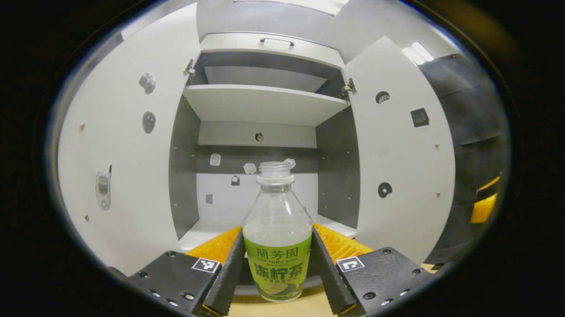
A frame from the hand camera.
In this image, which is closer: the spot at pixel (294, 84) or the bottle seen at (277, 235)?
Closer: the bottle seen at (277, 235)
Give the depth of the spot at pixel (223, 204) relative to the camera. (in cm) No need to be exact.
Depth: 48 cm.
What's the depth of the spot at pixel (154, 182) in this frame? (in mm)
Roughly 174 mm.
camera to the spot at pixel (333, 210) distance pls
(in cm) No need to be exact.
It's roughly 48 cm from the lens.
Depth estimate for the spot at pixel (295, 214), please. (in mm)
Approximately 105 mm.
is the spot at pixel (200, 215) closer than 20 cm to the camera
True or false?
false
